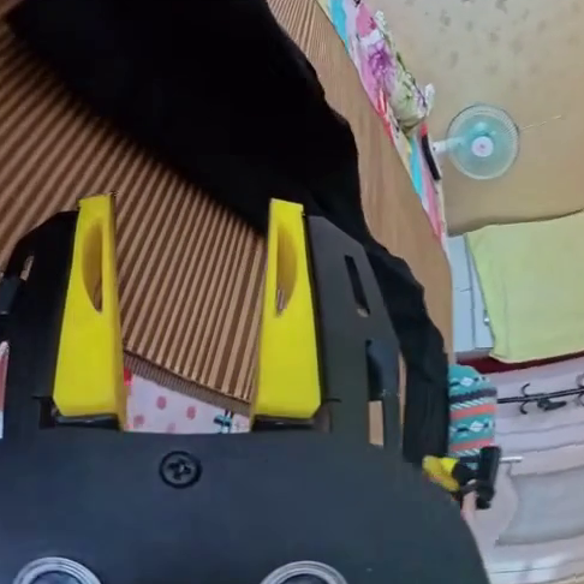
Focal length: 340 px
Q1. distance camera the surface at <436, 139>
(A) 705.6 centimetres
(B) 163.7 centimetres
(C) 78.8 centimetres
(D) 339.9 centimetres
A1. (B) 163.7 centimetres

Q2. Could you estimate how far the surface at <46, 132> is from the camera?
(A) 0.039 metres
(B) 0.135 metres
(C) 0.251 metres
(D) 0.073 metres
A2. (B) 0.135 metres

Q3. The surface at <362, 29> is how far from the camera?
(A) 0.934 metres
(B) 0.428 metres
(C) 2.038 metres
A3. (A) 0.934 metres

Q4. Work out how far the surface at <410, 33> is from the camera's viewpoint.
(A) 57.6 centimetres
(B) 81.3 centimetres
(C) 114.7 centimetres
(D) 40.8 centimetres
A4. (C) 114.7 centimetres

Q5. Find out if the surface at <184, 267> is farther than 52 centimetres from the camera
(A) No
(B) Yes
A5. (A) No

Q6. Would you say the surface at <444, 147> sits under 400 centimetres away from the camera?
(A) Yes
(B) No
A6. (A) Yes

